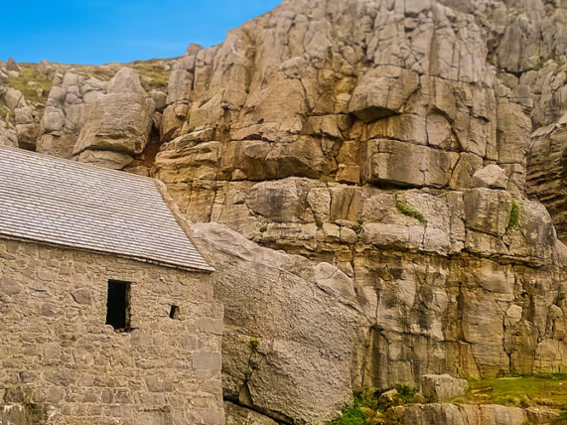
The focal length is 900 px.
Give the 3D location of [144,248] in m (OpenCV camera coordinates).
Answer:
(-4.17, 1.09, 26.85)

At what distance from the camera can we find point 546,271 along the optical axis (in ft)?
121

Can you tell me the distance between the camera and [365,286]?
114ft

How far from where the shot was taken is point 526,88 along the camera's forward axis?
176 feet

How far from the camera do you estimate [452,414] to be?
2763cm

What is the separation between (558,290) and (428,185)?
6.82m

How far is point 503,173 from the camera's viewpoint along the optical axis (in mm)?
38987

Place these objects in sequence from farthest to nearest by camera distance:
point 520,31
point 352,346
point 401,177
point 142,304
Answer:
point 520,31 > point 401,177 > point 352,346 > point 142,304

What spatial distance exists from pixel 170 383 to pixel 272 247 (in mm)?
10605

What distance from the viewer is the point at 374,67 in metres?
40.2

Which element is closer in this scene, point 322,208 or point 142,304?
point 142,304

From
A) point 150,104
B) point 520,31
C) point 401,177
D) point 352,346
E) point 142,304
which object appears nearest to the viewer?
point 142,304

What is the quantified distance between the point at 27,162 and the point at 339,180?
14821 mm

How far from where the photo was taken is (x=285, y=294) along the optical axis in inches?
1194

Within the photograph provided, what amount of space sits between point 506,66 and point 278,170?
23.7 m

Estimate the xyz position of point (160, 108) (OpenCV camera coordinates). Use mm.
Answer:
(-6236, -5253, 45433)

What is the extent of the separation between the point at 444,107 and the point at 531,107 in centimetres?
1515

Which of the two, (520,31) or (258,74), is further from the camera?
(520,31)

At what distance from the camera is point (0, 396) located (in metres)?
22.7

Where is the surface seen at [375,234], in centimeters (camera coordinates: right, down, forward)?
(365, 88, 3560)

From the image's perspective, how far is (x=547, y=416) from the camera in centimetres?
2839

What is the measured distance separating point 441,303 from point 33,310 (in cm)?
1694

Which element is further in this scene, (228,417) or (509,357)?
(509,357)
